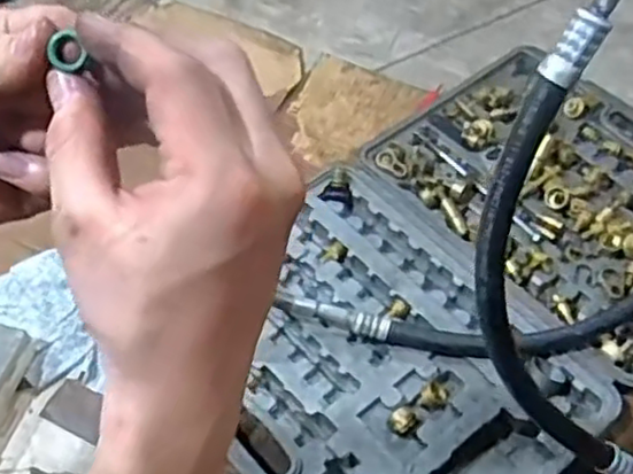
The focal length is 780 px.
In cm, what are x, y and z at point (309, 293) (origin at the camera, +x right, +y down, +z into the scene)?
(-0.8, 6.4, 88.7)

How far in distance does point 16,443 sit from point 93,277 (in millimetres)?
636

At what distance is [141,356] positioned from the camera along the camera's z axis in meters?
0.258

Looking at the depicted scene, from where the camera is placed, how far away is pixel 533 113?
420 mm

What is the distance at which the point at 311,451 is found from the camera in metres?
0.764

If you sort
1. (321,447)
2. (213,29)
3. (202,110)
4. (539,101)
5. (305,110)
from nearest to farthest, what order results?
(202,110), (539,101), (321,447), (305,110), (213,29)

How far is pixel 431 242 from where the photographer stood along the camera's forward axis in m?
0.925

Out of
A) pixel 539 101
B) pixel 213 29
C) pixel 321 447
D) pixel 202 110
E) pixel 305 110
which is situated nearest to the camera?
pixel 202 110

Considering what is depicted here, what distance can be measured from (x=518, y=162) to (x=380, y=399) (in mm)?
417

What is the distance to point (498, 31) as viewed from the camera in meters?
1.225

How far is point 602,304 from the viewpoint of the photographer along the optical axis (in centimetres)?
85.9

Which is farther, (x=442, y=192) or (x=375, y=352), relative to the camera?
(x=442, y=192)

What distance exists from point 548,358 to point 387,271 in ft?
0.680

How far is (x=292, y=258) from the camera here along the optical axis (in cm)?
91.6

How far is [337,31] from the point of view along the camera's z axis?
3.997 feet

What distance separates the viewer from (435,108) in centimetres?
106.2

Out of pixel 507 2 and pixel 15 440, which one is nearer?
pixel 15 440

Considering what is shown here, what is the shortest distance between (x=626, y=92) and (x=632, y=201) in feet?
0.880

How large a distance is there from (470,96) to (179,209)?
0.884m

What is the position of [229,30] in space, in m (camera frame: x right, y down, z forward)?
(-0.132, -0.315, 1.211)

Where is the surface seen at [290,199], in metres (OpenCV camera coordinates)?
(-0.009, -0.013, 0.265)

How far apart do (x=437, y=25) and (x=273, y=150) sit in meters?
1.029
